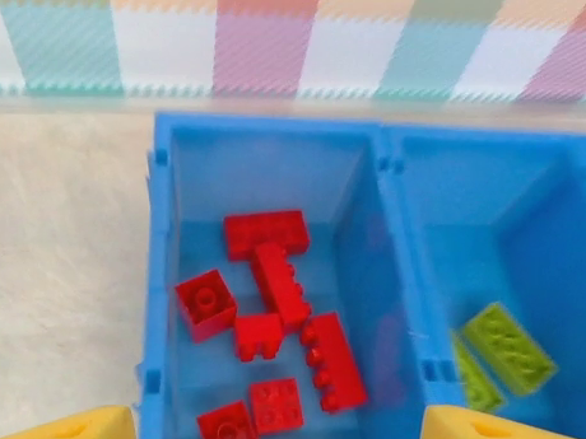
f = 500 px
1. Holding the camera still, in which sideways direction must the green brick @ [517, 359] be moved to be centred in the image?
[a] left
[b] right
a
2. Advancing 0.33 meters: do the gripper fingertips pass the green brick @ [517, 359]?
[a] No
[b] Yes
b
